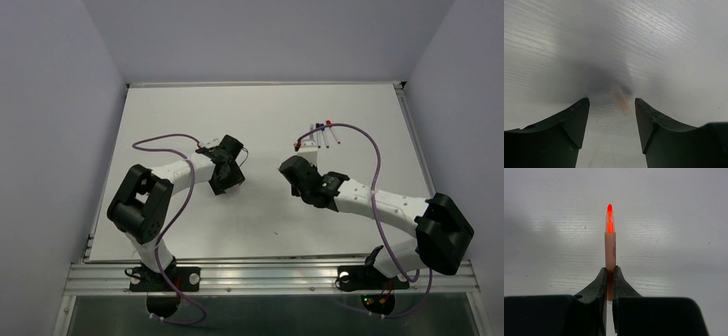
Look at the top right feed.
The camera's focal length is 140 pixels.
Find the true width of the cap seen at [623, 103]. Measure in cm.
1.3 cm
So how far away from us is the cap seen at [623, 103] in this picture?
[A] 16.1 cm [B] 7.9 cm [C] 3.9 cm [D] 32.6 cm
A
